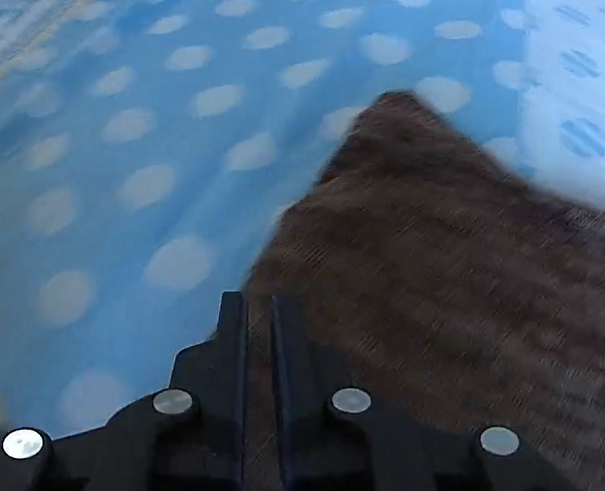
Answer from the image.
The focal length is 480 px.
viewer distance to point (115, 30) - 33.9 centimetres
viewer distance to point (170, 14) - 34.8 centimetres
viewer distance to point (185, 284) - 20.8 centimetres
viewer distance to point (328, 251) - 16.7 centimetres
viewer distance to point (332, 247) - 16.8 centimetres
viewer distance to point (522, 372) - 14.6 centimetres
